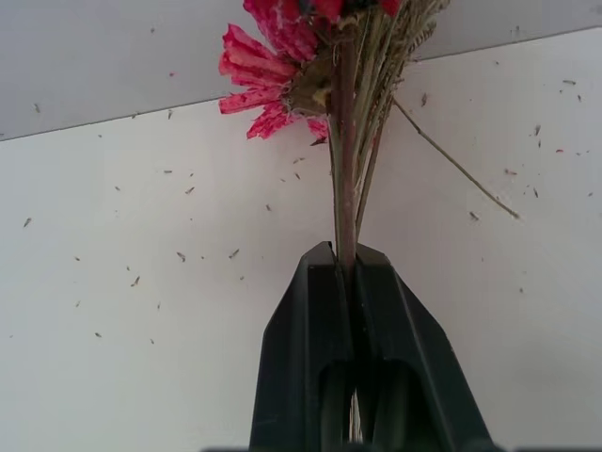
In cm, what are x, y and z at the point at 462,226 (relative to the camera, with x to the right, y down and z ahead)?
(5.5, -0.1, 12.6)

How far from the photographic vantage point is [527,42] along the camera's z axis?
0.138m

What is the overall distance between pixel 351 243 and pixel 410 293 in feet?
0.059

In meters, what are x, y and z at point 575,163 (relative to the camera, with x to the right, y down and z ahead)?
(0.097, -0.024, 0.128)

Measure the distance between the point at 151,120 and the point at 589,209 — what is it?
0.166 meters

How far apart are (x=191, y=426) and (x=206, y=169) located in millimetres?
91

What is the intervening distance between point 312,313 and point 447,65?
11.7 cm

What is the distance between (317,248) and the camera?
9.3cm

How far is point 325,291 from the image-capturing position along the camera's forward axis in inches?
2.92

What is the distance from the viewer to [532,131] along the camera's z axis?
13.2 centimetres

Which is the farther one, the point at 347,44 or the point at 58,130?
the point at 58,130

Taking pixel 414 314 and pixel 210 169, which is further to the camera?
pixel 210 169

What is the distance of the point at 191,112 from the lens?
0.149 metres

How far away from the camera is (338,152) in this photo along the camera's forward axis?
0.296 ft

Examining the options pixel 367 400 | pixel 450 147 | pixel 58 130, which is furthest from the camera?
pixel 58 130

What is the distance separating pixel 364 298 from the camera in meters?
0.072

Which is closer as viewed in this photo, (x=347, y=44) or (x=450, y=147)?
(x=347, y=44)

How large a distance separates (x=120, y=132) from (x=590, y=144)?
0.179 metres

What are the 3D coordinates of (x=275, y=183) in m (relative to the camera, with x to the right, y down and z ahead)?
(-0.010, -0.017, 0.137)

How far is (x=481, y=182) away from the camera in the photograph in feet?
0.426

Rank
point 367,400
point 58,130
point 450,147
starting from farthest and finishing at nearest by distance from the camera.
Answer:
point 58,130, point 450,147, point 367,400

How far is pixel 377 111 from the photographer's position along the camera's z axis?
0.097 metres

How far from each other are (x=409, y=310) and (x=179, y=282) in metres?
0.091
